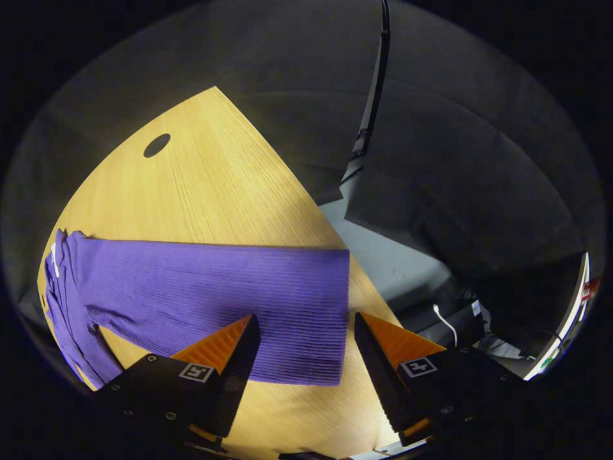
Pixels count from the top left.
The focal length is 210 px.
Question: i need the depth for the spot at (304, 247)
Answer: 0.160 m

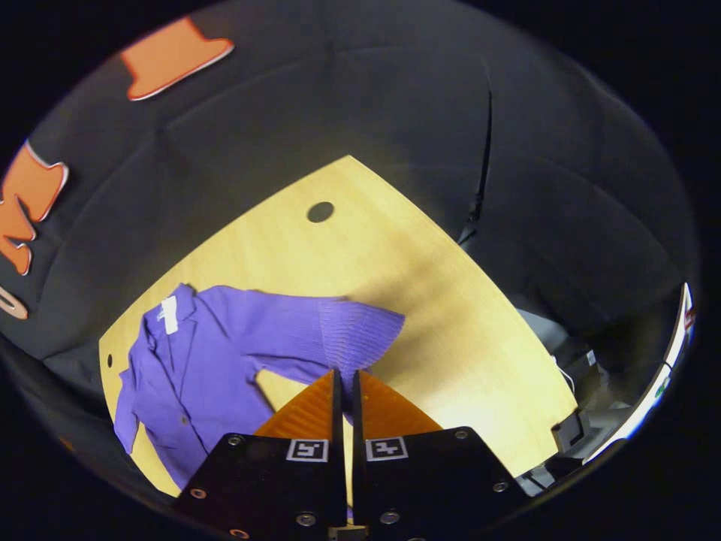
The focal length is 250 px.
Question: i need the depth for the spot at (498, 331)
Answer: 0.249 m

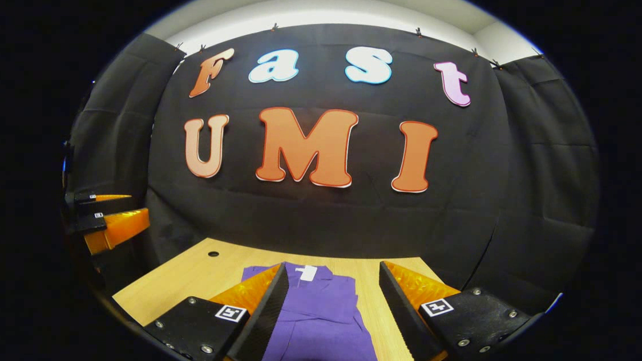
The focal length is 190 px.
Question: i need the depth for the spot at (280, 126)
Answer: 0.582 m

